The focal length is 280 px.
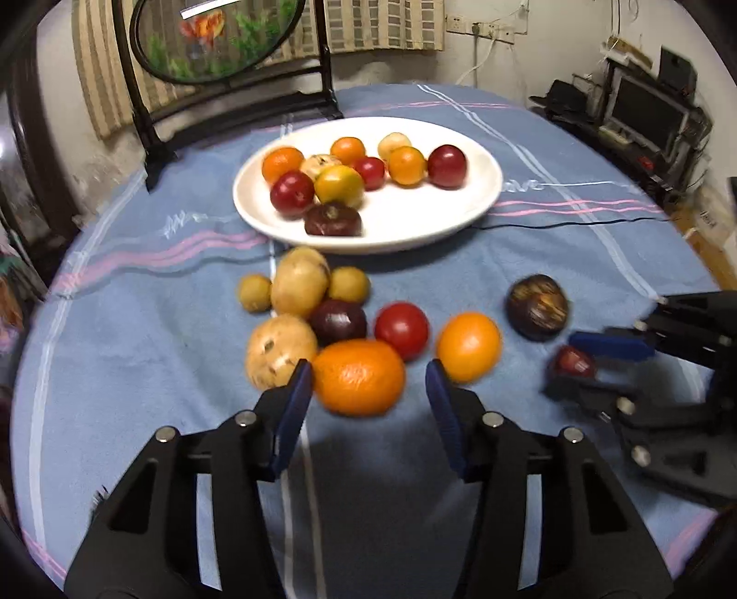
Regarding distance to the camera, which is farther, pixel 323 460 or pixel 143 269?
pixel 143 269

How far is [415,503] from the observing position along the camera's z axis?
10.6 centimetres

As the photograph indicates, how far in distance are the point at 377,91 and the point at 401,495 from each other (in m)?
0.663

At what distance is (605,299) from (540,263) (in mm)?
66

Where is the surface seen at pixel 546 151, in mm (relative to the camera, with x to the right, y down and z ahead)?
(258, -203, 312)

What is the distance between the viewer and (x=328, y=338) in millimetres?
149

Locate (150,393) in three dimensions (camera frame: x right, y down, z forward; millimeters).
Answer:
(-148, 69, 141)

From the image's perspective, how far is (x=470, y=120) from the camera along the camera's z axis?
0.376 meters

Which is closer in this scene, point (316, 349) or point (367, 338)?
point (316, 349)

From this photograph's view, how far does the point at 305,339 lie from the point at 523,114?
573 millimetres

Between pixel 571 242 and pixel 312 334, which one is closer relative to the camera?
pixel 312 334

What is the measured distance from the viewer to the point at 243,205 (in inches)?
8.41

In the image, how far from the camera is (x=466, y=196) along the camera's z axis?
0.782 feet

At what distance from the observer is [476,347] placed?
12.9 centimetres

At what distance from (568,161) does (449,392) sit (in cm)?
39.8

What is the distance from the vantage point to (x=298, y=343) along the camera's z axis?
136mm

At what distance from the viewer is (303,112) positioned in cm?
47.3

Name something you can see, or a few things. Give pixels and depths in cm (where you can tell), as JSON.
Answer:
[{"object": "small dark red plum", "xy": [574, 362], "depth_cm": 11.8}, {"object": "white plate", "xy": [479, 194]}, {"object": "black stand", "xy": [216, 36]}, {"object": "smooth orange fruit", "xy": [468, 346], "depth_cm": 12.9}, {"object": "blue striped tablecloth", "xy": [137, 322], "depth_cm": 17.4}, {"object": "brown mangosteen", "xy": [536, 306], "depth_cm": 14.9}]
